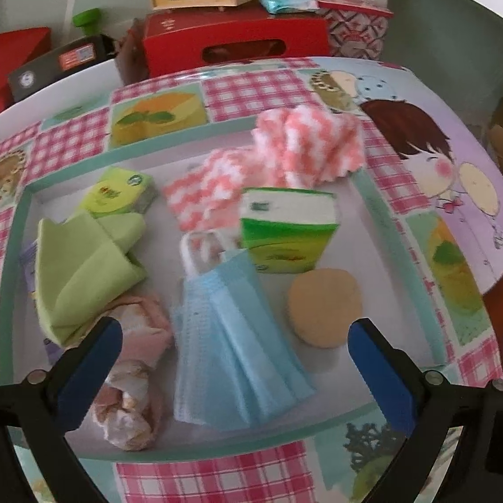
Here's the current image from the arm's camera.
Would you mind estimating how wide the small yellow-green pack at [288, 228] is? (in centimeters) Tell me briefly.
About 4.5cm across.
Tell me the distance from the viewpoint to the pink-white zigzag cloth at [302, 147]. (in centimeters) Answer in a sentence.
I'd say 17.1cm.
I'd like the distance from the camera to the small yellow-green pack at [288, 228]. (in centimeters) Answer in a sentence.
That's 12.4cm.
